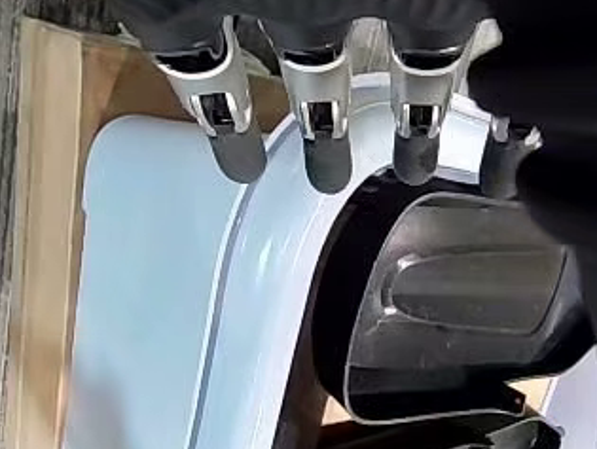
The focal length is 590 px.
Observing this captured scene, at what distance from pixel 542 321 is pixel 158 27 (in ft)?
1.086

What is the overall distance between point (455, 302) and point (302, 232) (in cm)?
18.4

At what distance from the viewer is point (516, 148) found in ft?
0.489

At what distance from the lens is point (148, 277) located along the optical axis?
1.038ft

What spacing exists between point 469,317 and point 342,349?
0.107 metres

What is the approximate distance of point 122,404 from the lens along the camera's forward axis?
33.6cm

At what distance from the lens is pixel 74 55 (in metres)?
0.395

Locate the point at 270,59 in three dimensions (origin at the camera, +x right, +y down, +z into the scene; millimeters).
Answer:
(-27, -166, 643)

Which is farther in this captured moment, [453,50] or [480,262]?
[480,262]

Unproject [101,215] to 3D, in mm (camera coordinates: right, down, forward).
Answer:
(-118, -4, 378)

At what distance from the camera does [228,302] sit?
0.163m

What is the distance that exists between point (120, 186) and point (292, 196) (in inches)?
8.35

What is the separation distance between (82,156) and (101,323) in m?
0.106

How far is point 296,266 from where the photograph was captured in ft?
0.528

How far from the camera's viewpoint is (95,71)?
387mm

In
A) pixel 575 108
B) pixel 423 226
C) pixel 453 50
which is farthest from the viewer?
pixel 423 226

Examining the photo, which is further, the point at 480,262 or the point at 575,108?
the point at 480,262

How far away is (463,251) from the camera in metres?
0.312

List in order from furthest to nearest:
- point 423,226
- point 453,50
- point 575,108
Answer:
point 423,226 → point 453,50 → point 575,108

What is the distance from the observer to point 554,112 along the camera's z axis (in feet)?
0.188

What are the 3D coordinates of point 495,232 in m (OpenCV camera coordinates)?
(0.110, 0.004, 0.322)

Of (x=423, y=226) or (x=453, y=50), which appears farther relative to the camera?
(x=423, y=226)

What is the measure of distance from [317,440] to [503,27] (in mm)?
276
